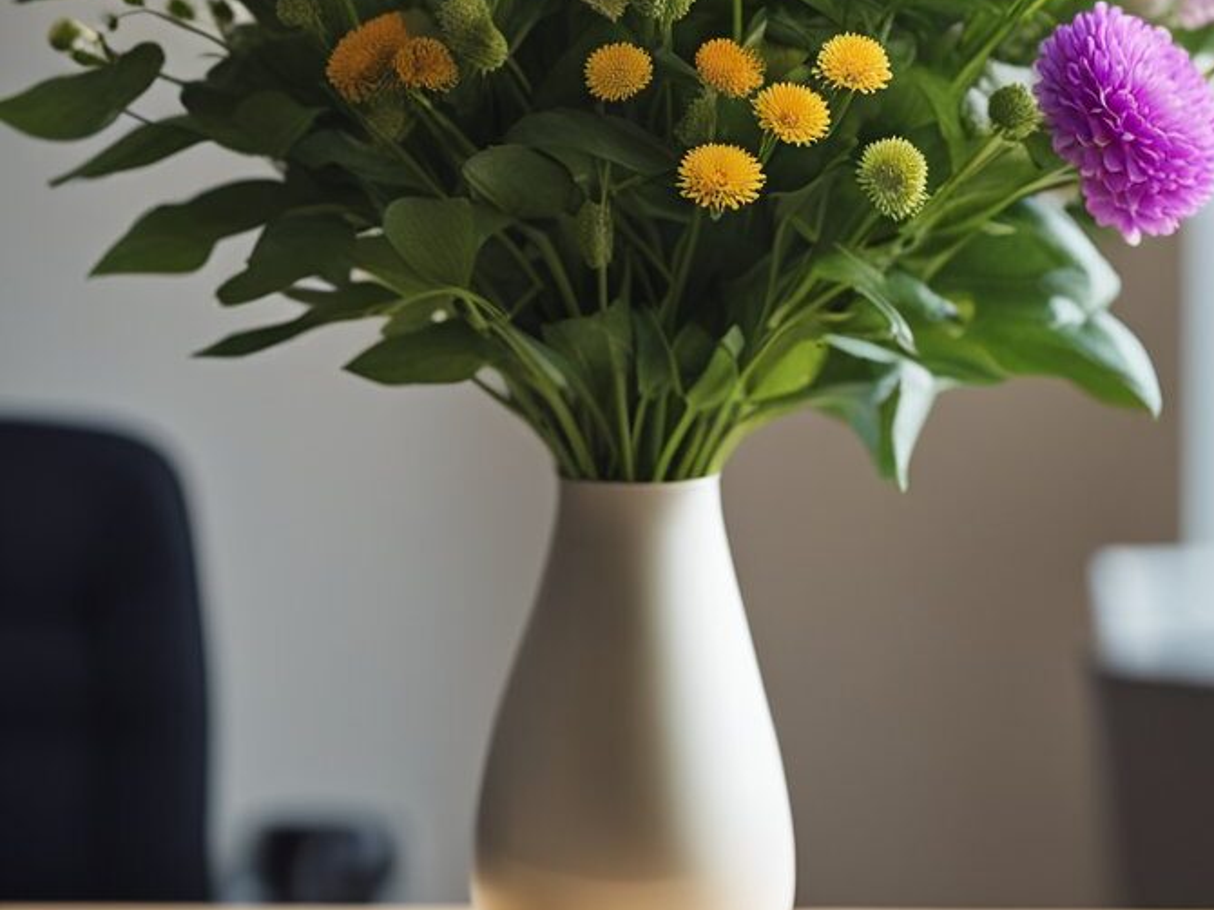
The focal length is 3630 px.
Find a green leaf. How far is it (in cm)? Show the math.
Pixel: (194, 229)
Edges: (91, 274), (287, 187)
Span in pixels = sqrt((287 - 91)^2 + (274 - 187)^2) = 214 px
True span ≈ 8.8 cm
Distance from the camera = focal length * true span / span in pixels = 3630 * 8.8 / 214 = 149.3 cm
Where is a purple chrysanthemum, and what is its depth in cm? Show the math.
Pixel: (1131, 120)
Edges: (1079, 15), (1182, 222)
Span in pixels = sqrt((1182 - 1079)^2 + (222 - 15)^2) = 231 px
True span ≈ 8.6 cm
Distance from the camera = focal length * true span / span in pixels = 3630 * 8.6 / 231 = 135.1 cm
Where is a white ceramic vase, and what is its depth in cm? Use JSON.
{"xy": [636, 762], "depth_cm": 143.9}
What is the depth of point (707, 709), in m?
1.454
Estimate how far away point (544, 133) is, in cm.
138.0
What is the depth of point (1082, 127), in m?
1.349
